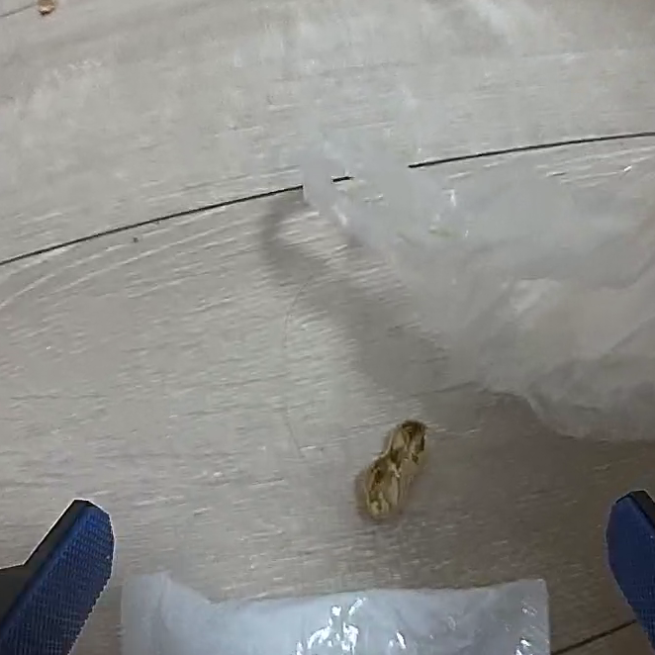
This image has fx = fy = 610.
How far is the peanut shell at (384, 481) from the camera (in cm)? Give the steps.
True span ≈ 3.1 cm
Edge pixels: (366, 516), (417, 421)
Span in the image = sqrt((417 - 366)^2 + (516 - 421)^2) = 108 px
Distance from the camera = focal length * true span / span in the image = 610 * 3.1 / 108 = 17.5 cm
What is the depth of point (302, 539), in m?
0.16
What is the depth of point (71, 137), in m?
0.22
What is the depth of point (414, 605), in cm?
15.2
